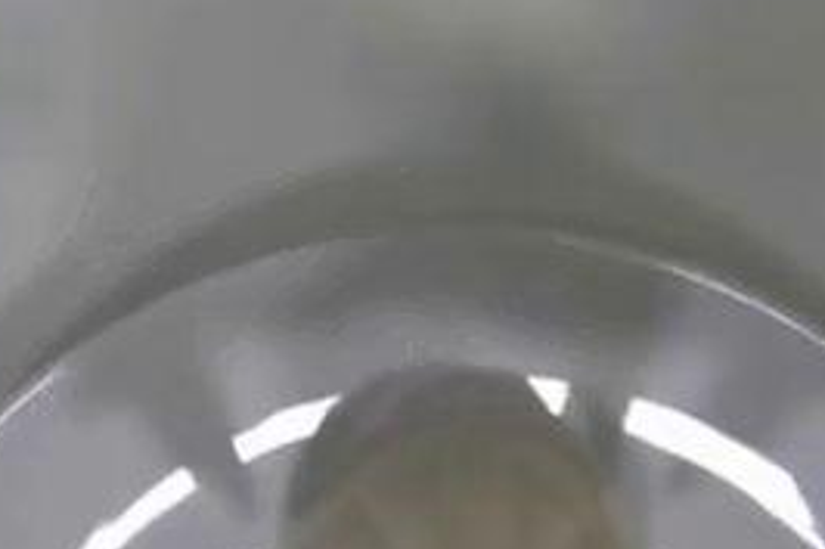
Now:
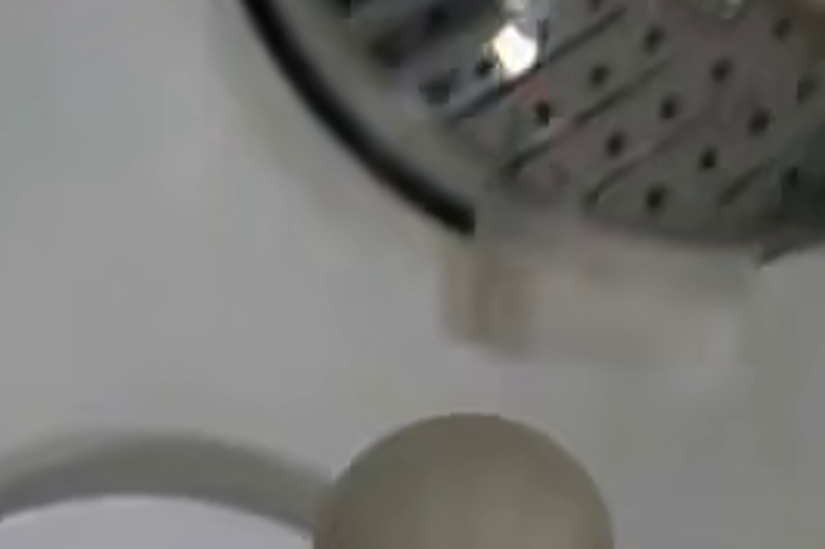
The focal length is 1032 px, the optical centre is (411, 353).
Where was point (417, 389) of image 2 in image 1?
out of view
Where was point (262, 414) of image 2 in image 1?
[567, 90]
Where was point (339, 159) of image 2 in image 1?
out of view
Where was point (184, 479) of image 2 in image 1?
[450, 220]
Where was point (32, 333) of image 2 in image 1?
out of view
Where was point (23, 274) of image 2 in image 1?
out of view
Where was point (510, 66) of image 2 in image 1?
out of view
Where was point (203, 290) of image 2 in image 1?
out of view
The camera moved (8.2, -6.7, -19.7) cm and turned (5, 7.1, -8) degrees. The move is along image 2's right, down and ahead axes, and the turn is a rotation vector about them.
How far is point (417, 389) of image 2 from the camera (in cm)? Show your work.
Same point in image 1: out of view, so can't triangulate
Estimated depth ~ 48.1 cm
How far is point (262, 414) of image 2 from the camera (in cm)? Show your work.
Same point in image 1: (567, 90)
Lens distortion: small
Corrected for the turn = (567, 90) rotated by (-5, -7.1, 8) degrees = (464, 201)
Parallax in y = 201 - 414 = -213 px
Pixels from centre = 201 - 353 = -152 px
Depth = (focal length * move down - pixels from centre * move ahead) / parallax = (1032 * (-6.7) - (-152) * (-19.7)) / (-213) = (-6914.4 - 2994.4) / (-213) = -9908.8 / (-213) = 46.5 cm
